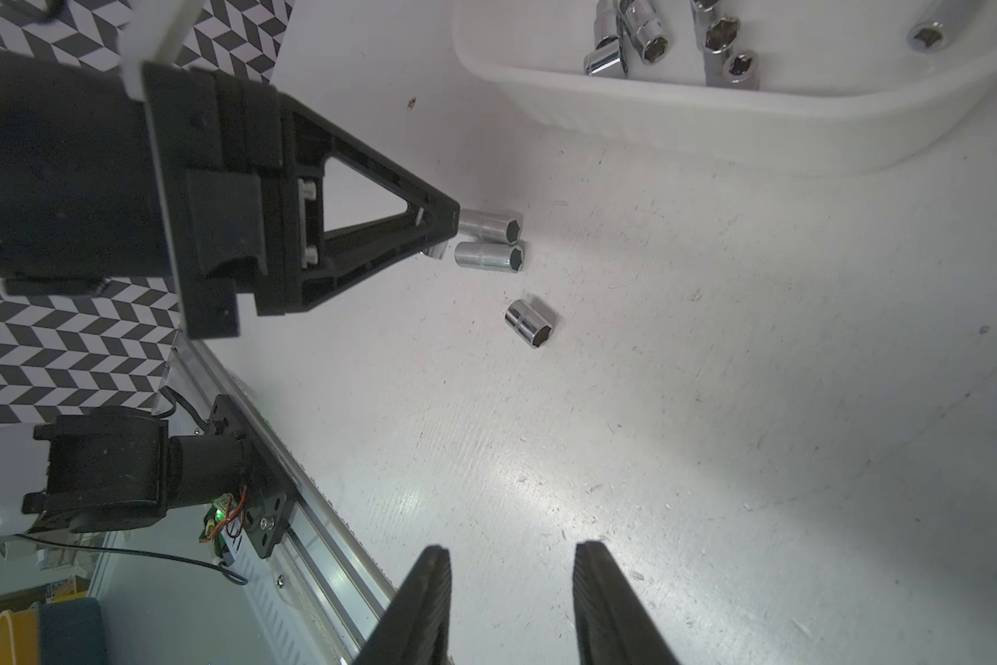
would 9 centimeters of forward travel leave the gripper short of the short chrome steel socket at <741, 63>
yes

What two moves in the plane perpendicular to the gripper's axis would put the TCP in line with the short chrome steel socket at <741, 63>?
right 11.4 centimeters, then up 11.3 centimeters

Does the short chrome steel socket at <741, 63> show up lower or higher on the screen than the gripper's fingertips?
higher

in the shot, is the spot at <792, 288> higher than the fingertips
yes

